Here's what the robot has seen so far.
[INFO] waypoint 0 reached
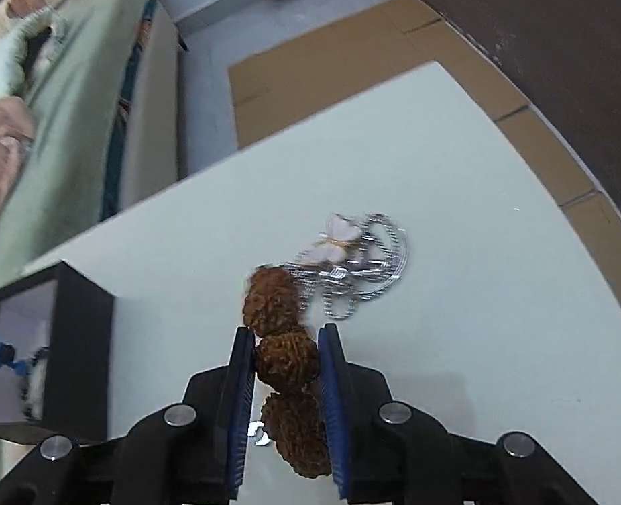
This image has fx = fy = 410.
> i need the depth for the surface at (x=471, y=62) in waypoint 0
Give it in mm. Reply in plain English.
Its depth is about 912 millimeters.
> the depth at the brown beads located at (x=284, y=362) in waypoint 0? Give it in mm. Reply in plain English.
Estimated at 117 millimeters.
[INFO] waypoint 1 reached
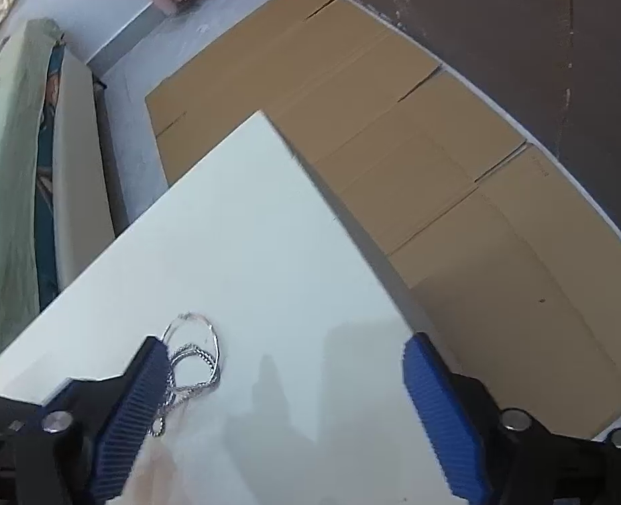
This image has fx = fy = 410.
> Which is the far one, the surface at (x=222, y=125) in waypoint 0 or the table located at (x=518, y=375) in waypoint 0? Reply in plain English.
Looks like the surface at (x=222, y=125) in waypoint 0.
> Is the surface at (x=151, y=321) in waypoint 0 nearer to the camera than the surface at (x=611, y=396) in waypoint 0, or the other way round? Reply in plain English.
Going with the surface at (x=611, y=396) in waypoint 0.
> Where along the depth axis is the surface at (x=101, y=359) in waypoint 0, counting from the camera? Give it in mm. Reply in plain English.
Somewhere near 255 millimeters.
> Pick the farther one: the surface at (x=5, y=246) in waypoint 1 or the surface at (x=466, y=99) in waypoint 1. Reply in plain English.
The surface at (x=466, y=99) in waypoint 1 lies farther out.
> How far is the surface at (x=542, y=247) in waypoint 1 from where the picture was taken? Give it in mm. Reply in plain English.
It's about 578 millimeters away.
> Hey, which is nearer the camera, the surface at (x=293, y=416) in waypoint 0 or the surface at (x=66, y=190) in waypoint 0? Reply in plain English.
The surface at (x=293, y=416) in waypoint 0 sits closer.
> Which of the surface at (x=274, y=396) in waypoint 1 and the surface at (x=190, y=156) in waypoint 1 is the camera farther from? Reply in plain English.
It would be the surface at (x=190, y=156) in waypoint 1.
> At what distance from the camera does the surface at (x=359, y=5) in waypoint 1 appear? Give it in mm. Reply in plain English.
It's roughly 959 millimeters from the lens.
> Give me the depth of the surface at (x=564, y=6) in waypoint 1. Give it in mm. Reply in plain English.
About 346 millimeters.
